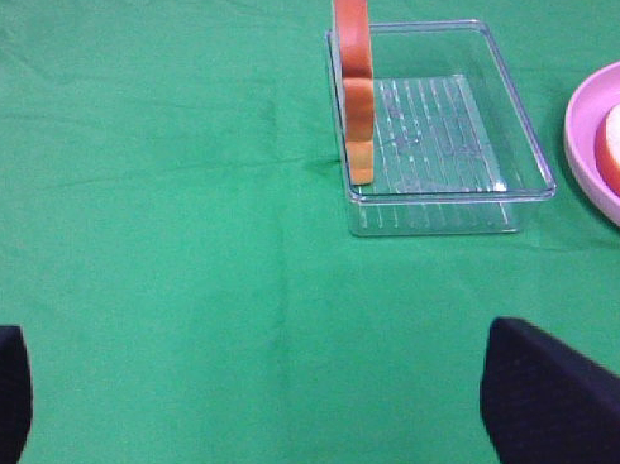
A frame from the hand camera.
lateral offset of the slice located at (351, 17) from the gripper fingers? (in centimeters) Right by 7 centimeters.
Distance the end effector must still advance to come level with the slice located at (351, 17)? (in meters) 0.31 meters.
